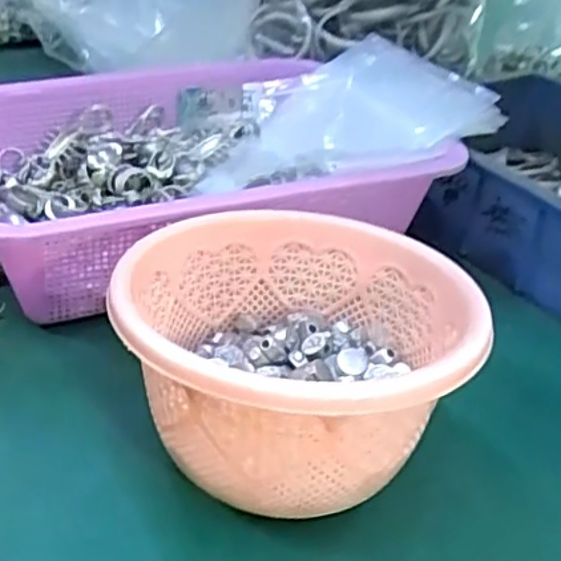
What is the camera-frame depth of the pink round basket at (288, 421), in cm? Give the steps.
Edge pixels: (109, 320), (493, 320)
Actual size across the view ≈ 16.7 cm
Apparent size = 493 − 109 = 384 px
Focal length ≈ 750 px
Distance = focal length × actual size / apparent size = 750 × 16.7 / 384 = 32.6 cm
